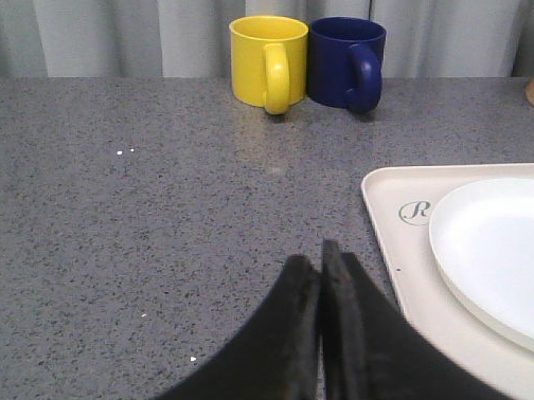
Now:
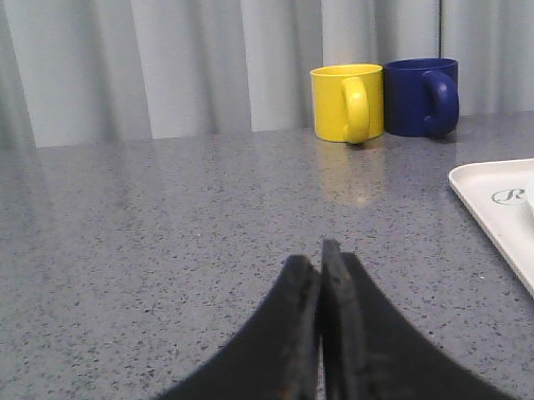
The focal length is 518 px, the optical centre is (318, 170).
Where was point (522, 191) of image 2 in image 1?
[428, 205]
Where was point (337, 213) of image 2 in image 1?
[248, 224]
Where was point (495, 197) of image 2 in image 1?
[402, 212]
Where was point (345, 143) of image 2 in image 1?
[263, 110]
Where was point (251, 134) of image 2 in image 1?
[162, 83]
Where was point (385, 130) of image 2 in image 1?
[306, 95]
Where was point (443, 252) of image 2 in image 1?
hidden
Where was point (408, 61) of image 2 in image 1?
[335, 22]
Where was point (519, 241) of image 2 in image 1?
[417, 280]
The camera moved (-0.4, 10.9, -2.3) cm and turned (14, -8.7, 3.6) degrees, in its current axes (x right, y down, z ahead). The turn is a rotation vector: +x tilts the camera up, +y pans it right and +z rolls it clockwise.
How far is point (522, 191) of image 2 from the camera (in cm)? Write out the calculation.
Match in image 1: (428, 205)
Lens distortion: small
Corrected for the turn = (428, 205) rotated by (-14, 8.7, -3.6) degrees = (528, 332)
Parallax in y = 332 − 191 = 141 px
Pixels from centre = 332 − 170 = 162 px
Depth = (focal length × move down − pixels from centre × move ahead) / parallax = (518 × 10.9 − 162 × (-2.3)) / 141 = (5646.2 − (-372.6)) / 141 = 6018.8 / 141 = 42.7 cm
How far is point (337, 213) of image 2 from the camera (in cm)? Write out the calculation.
Match in image 1: (248, 224)
Lens distortion: small
Corrected for the turn = (248, 224) rotated by (-14, 8.7, -3.6) degrees = (333, 359)
Parallax in y = 359 − 213 = 146 px
Pixels from centre = 359 − 170 = 189 px
Depth = (focal length × move down − pixels from centre × move ahead) / parallax = (518 × 10.9 − 189 × (-2.3)) / 146 = (5646.2 − (-434.7)) / 146 = 6080.9 / 146 = 41.6 cm
